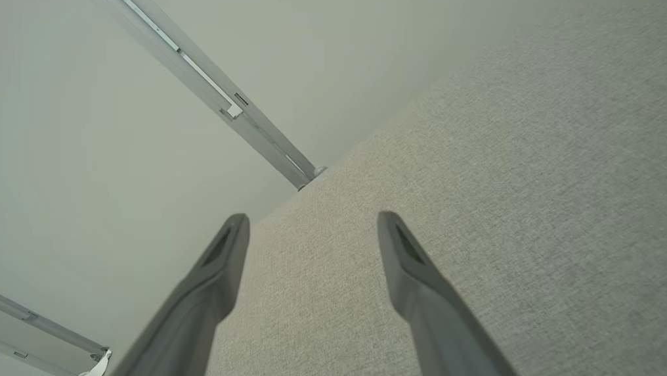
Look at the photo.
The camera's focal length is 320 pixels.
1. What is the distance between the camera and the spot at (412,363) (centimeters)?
The depth is 20.3 centimeters.
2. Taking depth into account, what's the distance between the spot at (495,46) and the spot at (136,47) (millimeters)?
About 648 millimeters.
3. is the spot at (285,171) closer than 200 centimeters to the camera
yes
